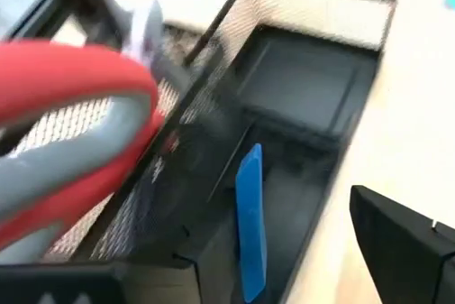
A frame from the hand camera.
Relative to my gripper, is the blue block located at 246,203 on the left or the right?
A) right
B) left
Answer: B
